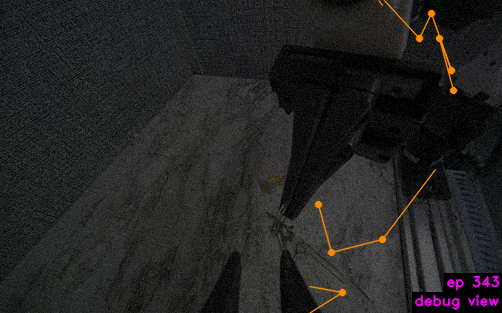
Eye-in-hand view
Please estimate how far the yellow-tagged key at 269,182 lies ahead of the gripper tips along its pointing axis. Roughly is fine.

27 cm

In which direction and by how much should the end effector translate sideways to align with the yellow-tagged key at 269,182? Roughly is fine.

3 cm right

